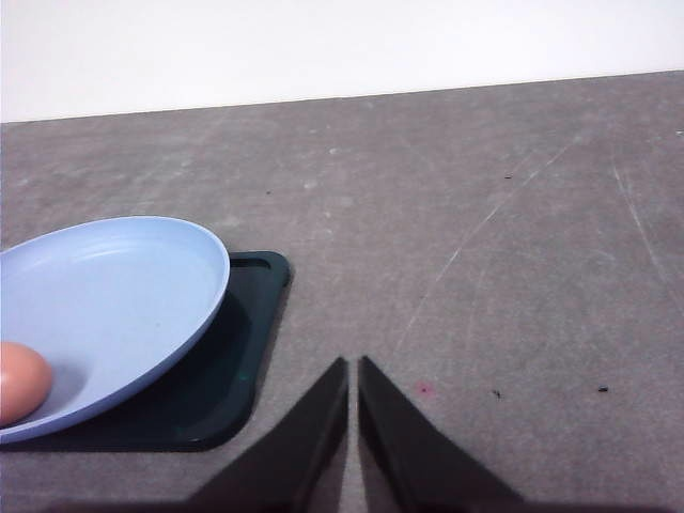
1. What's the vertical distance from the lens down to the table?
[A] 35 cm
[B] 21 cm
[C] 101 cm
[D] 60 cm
B
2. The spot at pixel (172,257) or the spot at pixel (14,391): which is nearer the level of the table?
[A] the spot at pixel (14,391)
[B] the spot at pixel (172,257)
B
